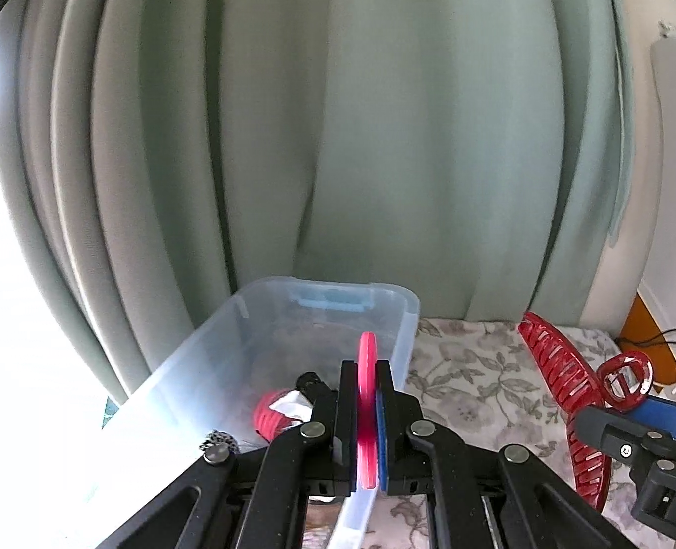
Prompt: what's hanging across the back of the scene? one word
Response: curtain

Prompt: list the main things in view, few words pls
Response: curtain, plastic bin, red claw clip, pink item in gripper, floral cloth

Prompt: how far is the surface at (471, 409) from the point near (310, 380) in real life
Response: Approx. 0.213 meters.

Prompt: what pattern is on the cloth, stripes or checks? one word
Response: floral

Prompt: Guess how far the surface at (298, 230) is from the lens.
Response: Approx. 0.491 meters.

